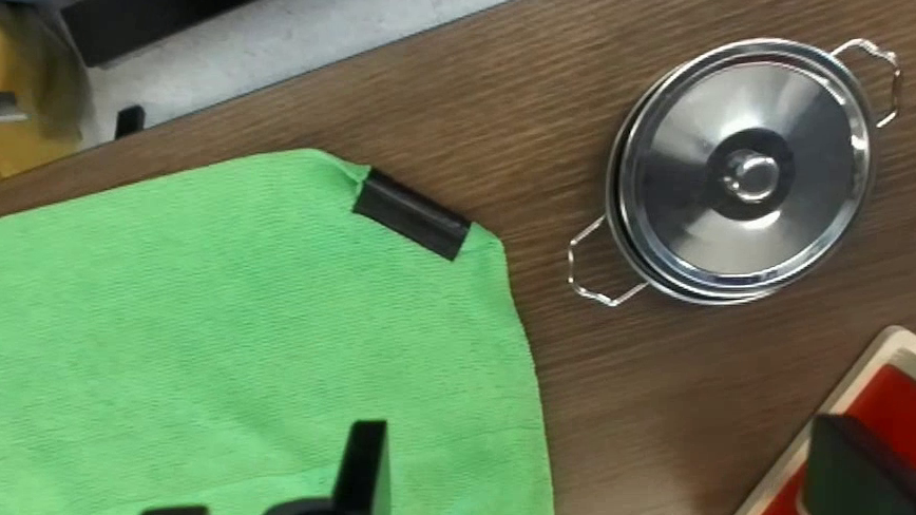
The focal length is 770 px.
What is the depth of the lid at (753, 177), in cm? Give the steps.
True span ≈ 9.7 cm
Edge pixels: (667, 77), (821, 256)
Apparent span = √((821 − 667)² + (256 − 77)²) = 236 px
Depth = focal length × true span / apparent span = 770 × 9.7 / 236 = 31.6 cm
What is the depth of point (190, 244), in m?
0.346
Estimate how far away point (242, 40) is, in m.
0.997
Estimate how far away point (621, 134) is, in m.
0.317
